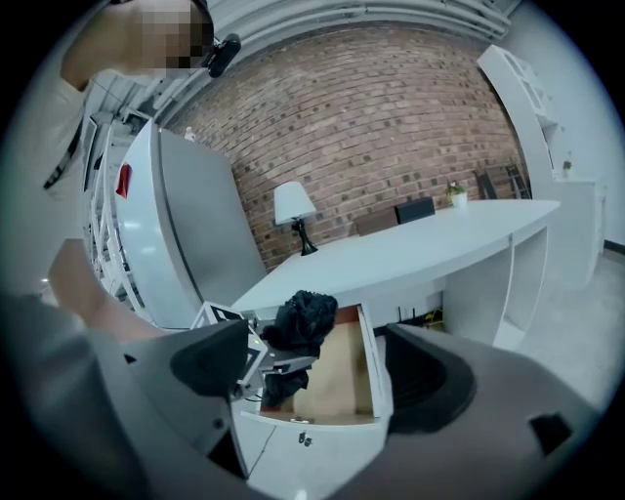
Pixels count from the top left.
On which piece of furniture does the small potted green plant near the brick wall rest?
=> On the white desk
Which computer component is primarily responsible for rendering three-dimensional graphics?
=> The graphics processing unit (GPU)
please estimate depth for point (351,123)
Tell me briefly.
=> The camera is 27 in from point (351,123).
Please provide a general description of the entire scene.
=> The photo shows a wide, fisheye view of a room with a brick wall and a long white desk. A lamp with a white shade and a small potted plant are on the desk, and a large grey cabinet-like object stands to the left. In the foreground, a bunched black item is held over an open drawer, and parts of a person are visible at the left.
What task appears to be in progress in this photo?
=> Handling dark fabric at an open drawer
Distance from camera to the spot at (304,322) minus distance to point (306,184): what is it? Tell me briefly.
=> Estimated -24 in.
